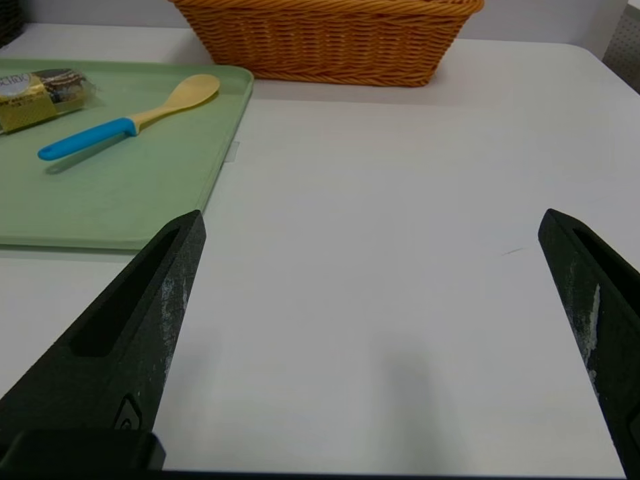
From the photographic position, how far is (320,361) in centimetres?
21.1

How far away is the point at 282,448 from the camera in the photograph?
180 mm

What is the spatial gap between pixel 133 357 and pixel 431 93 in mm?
427

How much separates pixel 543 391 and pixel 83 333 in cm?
19.7

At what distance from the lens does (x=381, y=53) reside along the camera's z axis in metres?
0.417

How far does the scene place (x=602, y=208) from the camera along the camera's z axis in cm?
30.0

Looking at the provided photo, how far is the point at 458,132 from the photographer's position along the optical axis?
37.7 centimetres

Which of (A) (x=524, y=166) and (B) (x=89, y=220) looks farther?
(A) (x=524, y=166)

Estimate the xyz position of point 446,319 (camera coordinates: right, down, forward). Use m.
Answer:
(0.067, 0.042, 0.228)

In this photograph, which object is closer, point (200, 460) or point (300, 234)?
point (200, 460)

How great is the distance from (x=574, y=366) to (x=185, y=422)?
0.184 m

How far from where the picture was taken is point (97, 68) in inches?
17.73

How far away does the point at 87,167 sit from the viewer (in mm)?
327

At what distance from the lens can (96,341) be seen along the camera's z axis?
3.07 inches

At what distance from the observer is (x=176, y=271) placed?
0.317 ft

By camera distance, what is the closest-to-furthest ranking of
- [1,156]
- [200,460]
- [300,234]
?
[200,460] < [300,234] < [1,156]

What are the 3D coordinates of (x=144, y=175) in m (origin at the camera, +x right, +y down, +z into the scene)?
(-0.127, -0.047, 0.321)

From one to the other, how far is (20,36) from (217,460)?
60.4 centimetres

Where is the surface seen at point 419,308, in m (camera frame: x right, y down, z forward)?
(0.054, 0.037, 0.235)

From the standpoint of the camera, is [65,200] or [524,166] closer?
[65,200]

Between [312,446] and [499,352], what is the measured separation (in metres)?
0.103

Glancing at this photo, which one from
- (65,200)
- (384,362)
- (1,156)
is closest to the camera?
(384,362)

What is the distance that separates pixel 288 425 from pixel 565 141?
1.092 ft
